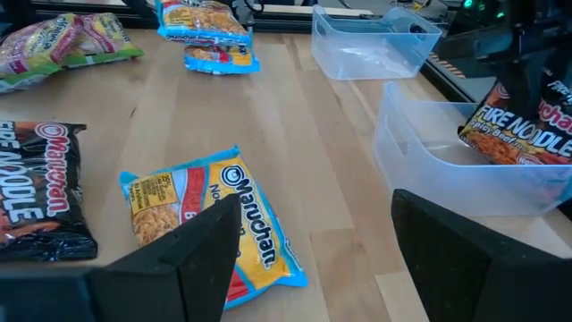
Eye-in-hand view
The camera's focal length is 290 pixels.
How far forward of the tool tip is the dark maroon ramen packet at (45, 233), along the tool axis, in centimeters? 8.5
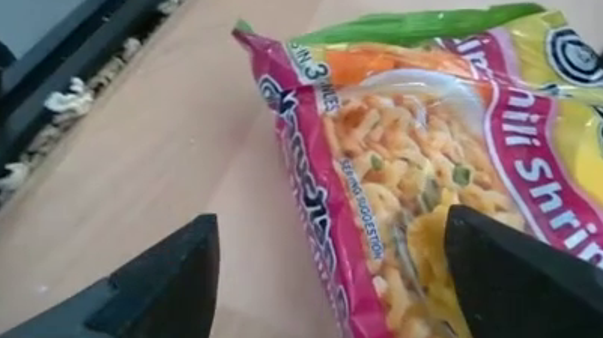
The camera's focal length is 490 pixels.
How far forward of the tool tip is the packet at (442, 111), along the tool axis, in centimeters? 1.8
